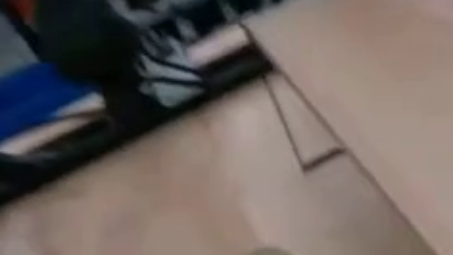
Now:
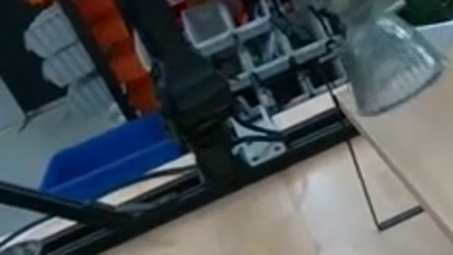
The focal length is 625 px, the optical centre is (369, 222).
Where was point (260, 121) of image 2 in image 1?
[173, 56]
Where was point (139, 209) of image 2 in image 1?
[40, 158]
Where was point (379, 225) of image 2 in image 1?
[303, 165]
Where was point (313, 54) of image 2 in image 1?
out of view
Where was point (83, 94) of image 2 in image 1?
out of view
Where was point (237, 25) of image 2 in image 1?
out of view
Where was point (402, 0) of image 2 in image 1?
out of view
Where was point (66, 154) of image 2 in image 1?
out of view
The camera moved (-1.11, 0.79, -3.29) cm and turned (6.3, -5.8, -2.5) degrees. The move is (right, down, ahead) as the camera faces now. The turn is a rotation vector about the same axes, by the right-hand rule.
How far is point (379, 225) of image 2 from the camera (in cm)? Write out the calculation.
Same point in image 1: (303, 165)
Lens distortion: small
Corrected for the turn = (303, 165) rotated by (-6.3, 5.8, 2.5) degrees = (368, 233)
Parallax in x = 368 - 379 = -11 px
Pixels from centre = 368 - 369 = -1 px
Depth = (focal length * move right - pixels from centre * move ahead) / parallax = (625 * (-1.11) - (-1) * (-3.29)) / (-11) = (-693.75 - 3.29) / (-11) = -697.04 / (-11) = 63.4 cm
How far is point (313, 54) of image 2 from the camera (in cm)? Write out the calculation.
Same point in image 1: out of view, so can't triangulate
Depth ~ 252.8 cm
